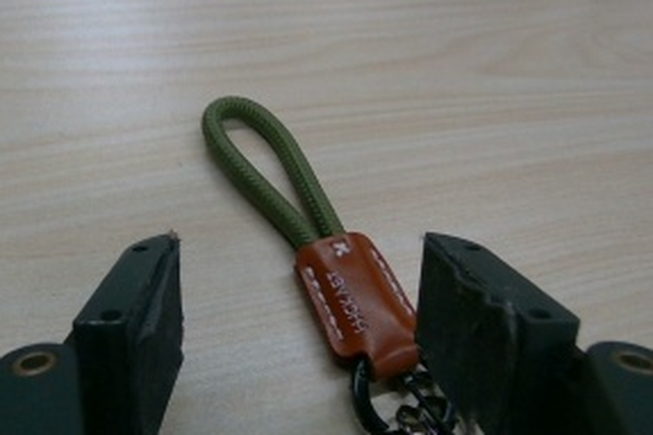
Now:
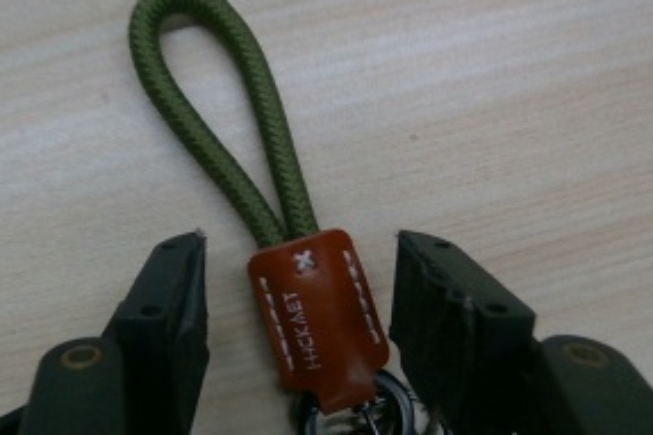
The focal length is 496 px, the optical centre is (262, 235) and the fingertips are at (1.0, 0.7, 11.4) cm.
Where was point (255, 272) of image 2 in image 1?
[302, 265]
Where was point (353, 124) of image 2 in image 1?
[376, 183]
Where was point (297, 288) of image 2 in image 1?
[338, 268]
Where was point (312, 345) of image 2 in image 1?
[357, 310]
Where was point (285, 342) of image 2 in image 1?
[333, 317]
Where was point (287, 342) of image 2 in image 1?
[335, 316]
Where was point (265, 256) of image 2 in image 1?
[308, 249]
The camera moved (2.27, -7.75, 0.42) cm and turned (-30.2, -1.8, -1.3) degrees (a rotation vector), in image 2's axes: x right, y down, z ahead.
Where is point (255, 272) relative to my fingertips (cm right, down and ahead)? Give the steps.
In image 1: (302, 265)
Lens distortion: small
Corrected for the turn = (302, 265) rotated by (30.2, 1.8, 1.3) degrees = (326, -14)
Parallax in y = -14 - 272 = -286 px
Pixels from centre = -14 - 235 = -249 px
Depth = (focal length × move down - pixels from centre × move ahead) / parallax = (496 × (-7.75) - (-249) × 0.42) / (-286) = (-3844 - (-104.58)) / (-286) = -3739.42 / (-286) = 13.1 cm
Right of the camera = (x - centre x) × depth / focal length = (255 - 262) × 13.1 / 496 = -0.2 cm
Down from the camera = (y - centre y) × depth / focal length = (272 - 235) × 13.1 / 496 = 1.0 cm
From the fingertips = (right, down, depth) - fingertips = (-0.2, 1.0, 13.1) - (1.0, 0.7, 11.4) = (-1.2, 0.3, 1.7) cm
If I closed now, would that point be between the fingertips? no
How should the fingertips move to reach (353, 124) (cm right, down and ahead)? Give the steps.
In image 1: (376, 183)
Lens distortion: small
Corrected for the turn = (376, 183) rotated by (30.2, 1.8, 1.3) degrees = (426, -126)
Parallax in y = -126 - 124 = -250 px
Pixels from centre = -126 - 235 = -361 px
Depth = (focal length × move down - pixels from centre × move ahead) / parallax = (496 × (-7.75) - (-361) × 0.42) / (-250) = (-3844 - (-151.62)) / (-250) = -3692.38 / (-250) = 14.8 cm
Right of the camera = (x - centre x) × depth / focal length = (353 - 262) × 14.8 / 496 = 2.7 cm
Down from the camera = (y - centre y) × depth / focal length = (124 - 235) × 14.8 / 496 = -3.3 cm
From the fingertips = (right, down, depth) - fingertips = (2.7, -3.3, 14.8) - (1.0, 0.7, 11.4) = (1.7, -4.0, 3.4) cm
If I closed now, would that point be between the fingertips? no
